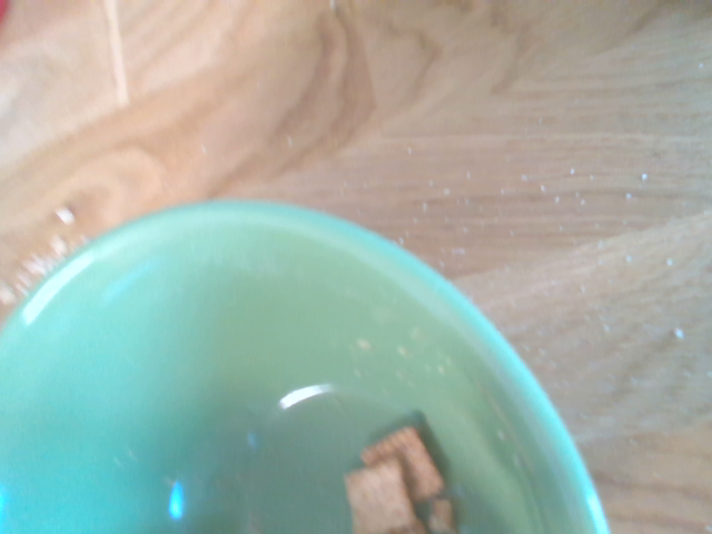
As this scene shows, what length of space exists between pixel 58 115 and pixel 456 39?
6.52 inches

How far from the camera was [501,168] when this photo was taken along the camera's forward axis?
192 millimetres

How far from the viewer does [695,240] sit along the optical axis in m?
0.168

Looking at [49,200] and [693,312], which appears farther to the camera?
[49,200]

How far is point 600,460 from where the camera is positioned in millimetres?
173

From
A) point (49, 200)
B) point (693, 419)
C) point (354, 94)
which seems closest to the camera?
point (693, 419)

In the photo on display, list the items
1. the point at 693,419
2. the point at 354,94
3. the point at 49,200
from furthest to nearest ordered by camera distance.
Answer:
the point at 49,200
the point at 354,94
the point at 693,419

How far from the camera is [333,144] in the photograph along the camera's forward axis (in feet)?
0.712

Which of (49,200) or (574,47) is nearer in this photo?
(574,47)

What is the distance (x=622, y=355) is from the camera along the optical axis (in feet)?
0.567

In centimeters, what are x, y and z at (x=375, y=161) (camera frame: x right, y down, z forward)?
(0.6, -3.1, 21.0)

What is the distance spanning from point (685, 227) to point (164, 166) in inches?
6.78

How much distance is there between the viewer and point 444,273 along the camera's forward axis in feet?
0.645

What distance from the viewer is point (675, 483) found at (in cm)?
16.5

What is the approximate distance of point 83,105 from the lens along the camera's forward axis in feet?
0.877

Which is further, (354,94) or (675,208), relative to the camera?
(354,94)

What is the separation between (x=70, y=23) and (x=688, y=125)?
0.234 m

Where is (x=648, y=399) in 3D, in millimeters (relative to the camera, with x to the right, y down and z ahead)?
(72, 35, 170)

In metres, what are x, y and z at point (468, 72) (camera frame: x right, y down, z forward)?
(0.033, -0.055, 0.199)

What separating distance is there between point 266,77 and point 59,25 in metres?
0.108

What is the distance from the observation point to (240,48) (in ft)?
0.778

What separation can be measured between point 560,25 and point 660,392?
102mm
